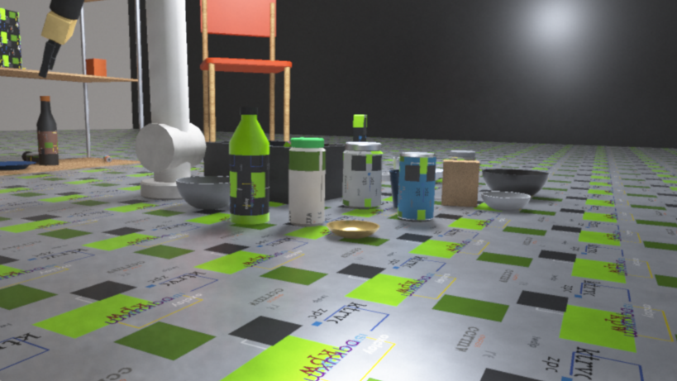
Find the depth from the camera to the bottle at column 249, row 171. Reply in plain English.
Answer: 87.4cm, roughly.
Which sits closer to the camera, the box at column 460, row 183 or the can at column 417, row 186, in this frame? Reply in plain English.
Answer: The can is closer.
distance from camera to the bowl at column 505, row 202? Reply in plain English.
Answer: The bowl at column 505, row 202 sits about 104.6cm away.
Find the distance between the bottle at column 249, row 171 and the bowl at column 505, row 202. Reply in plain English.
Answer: ~51.7cm
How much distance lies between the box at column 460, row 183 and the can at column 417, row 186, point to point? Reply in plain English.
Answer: Close to 21.9cm.
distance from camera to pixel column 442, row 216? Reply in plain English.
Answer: Pixel column 442, row 216 sits about 99.4cm away.
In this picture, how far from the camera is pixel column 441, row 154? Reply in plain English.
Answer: Estimated at 275.4cm.
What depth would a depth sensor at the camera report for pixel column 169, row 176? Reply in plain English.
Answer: Pixel column 169, row 176 sits about 113.9cm away.
